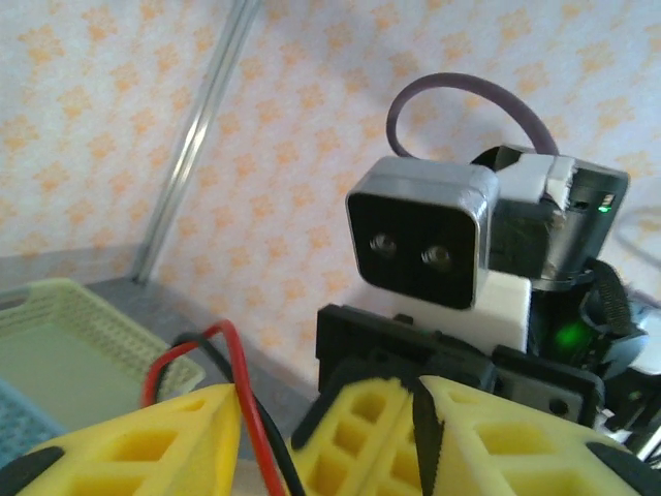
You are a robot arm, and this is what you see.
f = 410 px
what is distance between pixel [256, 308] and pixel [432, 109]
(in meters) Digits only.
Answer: 0.543
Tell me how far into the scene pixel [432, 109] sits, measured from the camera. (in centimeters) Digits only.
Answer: 74.7
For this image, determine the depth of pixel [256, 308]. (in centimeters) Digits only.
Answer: 89.6
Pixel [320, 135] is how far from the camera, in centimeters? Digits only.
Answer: 81.2
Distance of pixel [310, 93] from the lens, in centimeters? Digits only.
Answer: 80.7
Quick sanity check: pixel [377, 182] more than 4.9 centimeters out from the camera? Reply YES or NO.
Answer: YES
